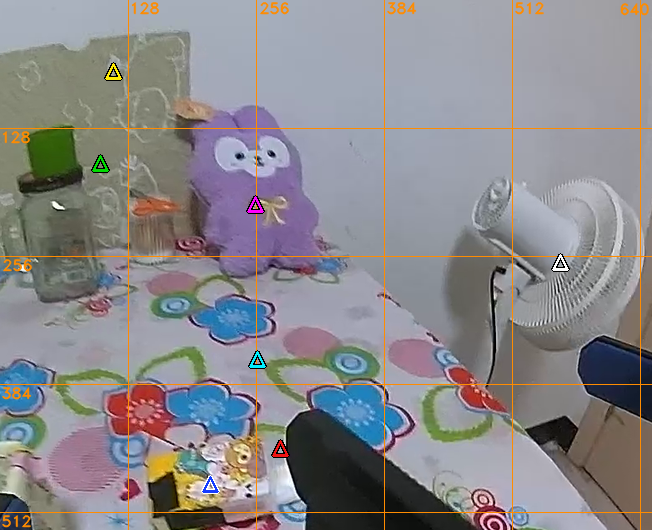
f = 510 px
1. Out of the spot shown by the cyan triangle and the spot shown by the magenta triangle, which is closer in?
The spot shown by the cyan triangle.
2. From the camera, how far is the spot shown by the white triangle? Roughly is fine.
29 inches.
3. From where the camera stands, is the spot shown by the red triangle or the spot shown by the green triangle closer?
The spot shown by the red triangle.
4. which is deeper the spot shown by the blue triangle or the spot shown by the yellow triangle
The spot shown by the yellow triangle.
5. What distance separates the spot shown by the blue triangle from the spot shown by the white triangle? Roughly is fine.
25 inches.
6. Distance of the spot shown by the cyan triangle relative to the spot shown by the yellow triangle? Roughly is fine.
16 inches.
